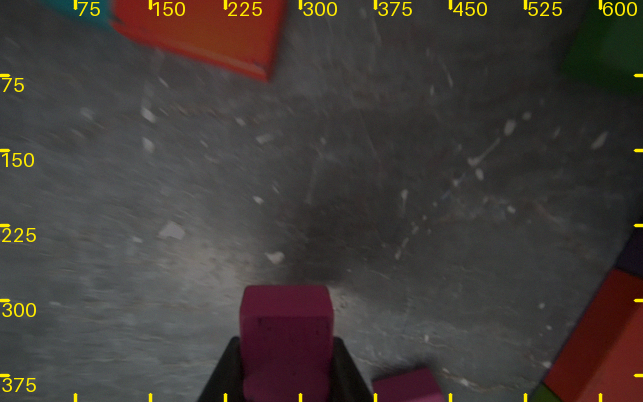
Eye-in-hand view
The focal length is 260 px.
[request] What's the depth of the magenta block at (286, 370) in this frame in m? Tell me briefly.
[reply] 0.079 meters from the camera.
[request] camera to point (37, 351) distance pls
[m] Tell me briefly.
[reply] Somewhere near 0.130 meters.
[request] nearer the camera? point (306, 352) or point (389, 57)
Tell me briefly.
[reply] Point (306, 352).
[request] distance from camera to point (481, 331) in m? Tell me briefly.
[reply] Approximately 0.138 meters.
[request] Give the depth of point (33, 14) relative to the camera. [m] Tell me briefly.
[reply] Approximately 0.098 meters.
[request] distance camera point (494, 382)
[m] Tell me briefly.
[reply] Looks like 0.144 meters.
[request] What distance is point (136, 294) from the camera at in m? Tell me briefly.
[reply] 0.125 meters.
